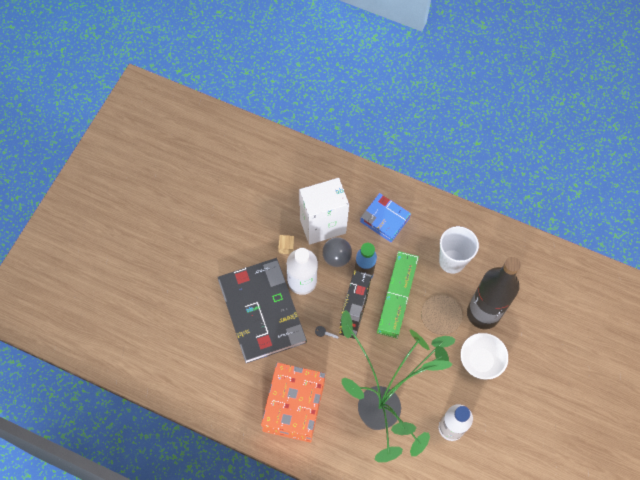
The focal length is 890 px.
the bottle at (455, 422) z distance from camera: 5.7 feet
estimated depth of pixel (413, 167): 10.1 feet
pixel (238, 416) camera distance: 6.1 feet
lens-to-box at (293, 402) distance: 5.9 feet
